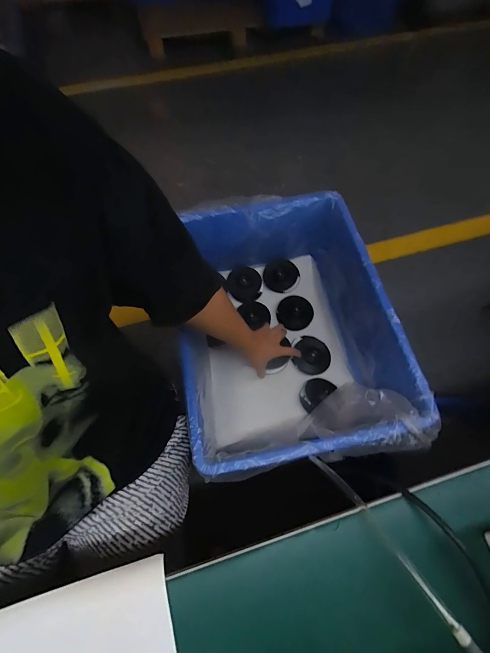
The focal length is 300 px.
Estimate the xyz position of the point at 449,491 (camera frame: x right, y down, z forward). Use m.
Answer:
(0.215, 0.174, 0.320)

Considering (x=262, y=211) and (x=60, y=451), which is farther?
(x=262, y=211)

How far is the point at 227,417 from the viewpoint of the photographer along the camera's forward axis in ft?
2.198

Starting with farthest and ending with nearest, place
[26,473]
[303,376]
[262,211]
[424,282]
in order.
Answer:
1. [424,282]
2. [303,376]
3. [262,211]
4. [26,473]

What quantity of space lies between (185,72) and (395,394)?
2281 millimetres

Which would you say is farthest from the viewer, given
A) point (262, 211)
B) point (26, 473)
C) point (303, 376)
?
point (303, 376)

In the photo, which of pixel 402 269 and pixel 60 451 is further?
pixel 402 269

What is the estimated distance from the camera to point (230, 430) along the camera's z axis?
656 millimetres

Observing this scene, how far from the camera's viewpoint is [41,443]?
31.9 centimetres

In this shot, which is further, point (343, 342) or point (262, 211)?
point (343, 342)

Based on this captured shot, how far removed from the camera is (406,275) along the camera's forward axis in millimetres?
1332

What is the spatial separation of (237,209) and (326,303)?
1.175ft

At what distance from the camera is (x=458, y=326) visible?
1.275 metres

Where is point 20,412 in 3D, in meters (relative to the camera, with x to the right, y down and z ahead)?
(-0.192, 0.074, 0.257)

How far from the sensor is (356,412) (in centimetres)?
57.8

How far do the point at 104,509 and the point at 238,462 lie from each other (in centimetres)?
20.3

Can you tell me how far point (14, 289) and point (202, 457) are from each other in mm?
387

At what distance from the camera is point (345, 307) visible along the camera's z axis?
761 millimetres

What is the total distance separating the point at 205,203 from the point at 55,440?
534 mm

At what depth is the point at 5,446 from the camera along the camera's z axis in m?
0.264

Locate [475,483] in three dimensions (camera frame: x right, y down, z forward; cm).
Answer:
(24.4, 16.6, 32.2)

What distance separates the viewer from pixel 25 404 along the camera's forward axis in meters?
0.258
